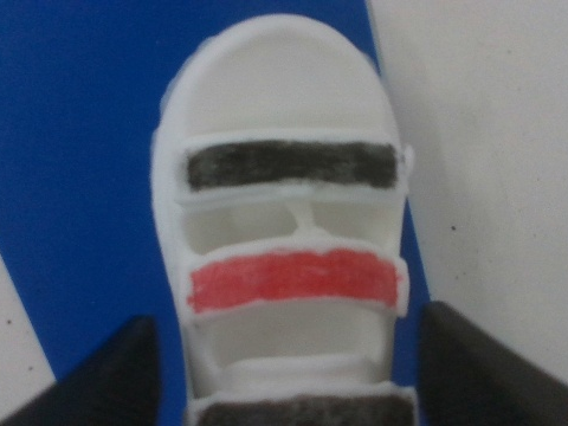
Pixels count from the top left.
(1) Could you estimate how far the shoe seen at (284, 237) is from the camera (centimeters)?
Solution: 10.9 centimeters
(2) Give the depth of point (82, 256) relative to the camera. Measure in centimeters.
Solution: 14.0 centimeters
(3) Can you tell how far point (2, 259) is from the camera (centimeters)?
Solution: 13.8 centimeters
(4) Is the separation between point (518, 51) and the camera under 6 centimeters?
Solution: no
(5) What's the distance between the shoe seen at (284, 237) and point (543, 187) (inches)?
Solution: 3.6 inches
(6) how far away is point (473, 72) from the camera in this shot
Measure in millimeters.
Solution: 144 millimeters
